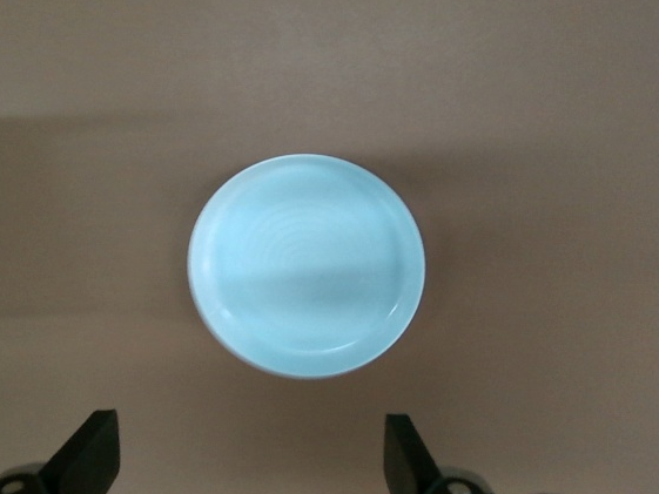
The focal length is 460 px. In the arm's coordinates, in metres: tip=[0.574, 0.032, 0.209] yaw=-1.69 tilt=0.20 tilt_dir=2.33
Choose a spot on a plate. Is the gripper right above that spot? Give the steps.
Plate: pixel (304, 266)
Going straight down, the gripper lands at: (303, 265)
Offset right in the picture: about 0.001 m
Offset up in the picture: about -0.002 m
Picture right, in the arm's axes = (cos(yaw), sin(yaw)) = (cos(-1.69), sin(-1.69)) = (-0.119, -0.993)
Picture up, in the arm's axes = (-sin(yaw), cos(yaw)) = (0.993, -0.119)
Move = offset right * picture right + offset up * picture up = 0.001 * (-0.119, -0.993) + (-0.002) * (0.993, -0.119) = (-0.002, -0.001) m
New position = tip + move = (0.574, 0.032) + (-0.002, -0.001) = (0.572, 0.031) m
Distance to move = sqrt((-0.002)^2 + (-0.001)^2) = 0.002 m
Lined up (within 0.02 m)? 0.002 < 0.02, so yes
